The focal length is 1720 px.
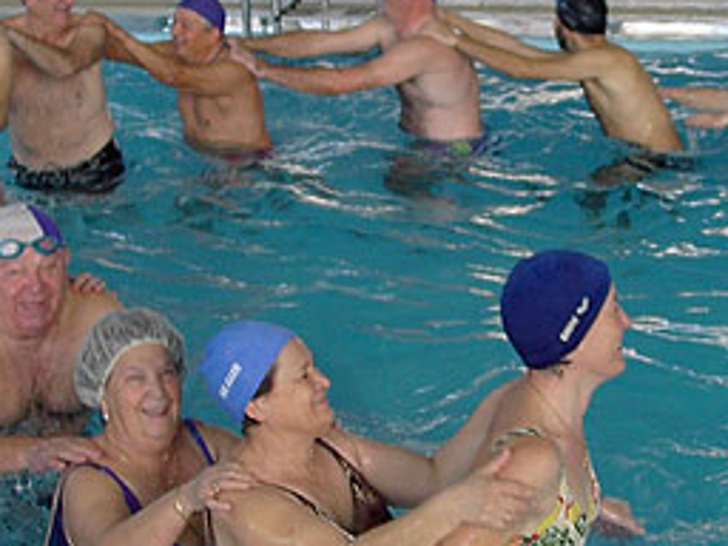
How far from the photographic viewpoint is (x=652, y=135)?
7247 millimetres

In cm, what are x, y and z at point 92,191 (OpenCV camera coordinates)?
(-113, -34, 725)

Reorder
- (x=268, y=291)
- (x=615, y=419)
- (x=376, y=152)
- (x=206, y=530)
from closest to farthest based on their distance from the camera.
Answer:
(x=206, y=530)
(x=615, y=419)
(x=268, y=291)
(x=376, y=152)

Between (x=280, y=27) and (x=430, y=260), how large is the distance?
3.19 meters

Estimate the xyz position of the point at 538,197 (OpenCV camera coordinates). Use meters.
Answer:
(0.73, -0.32, 7.17)

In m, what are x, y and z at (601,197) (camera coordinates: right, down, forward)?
(0.99, -0.31, 7.12)

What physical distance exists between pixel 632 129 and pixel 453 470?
3.97 m

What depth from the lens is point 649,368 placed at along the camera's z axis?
5.59 meters

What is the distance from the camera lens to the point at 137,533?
337 centimetres

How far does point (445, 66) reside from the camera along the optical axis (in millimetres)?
7230

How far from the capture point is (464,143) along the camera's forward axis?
7539 millimetres

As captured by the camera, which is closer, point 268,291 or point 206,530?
point 206,530

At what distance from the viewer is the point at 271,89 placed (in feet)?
29.2

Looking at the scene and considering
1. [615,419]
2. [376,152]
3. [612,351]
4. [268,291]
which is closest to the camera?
[612,351]

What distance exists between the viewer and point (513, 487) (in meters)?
2.95

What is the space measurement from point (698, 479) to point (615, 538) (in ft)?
2.73

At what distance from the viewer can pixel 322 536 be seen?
311 centimetres

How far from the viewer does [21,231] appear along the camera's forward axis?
13.6ft

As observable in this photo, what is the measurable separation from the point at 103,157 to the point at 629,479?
10.7 ft

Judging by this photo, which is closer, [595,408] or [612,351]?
[612,351]

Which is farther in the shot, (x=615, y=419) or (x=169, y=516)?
(x=615, y=419)

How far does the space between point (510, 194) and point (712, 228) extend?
35.3 inches

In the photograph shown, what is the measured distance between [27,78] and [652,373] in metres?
2.87
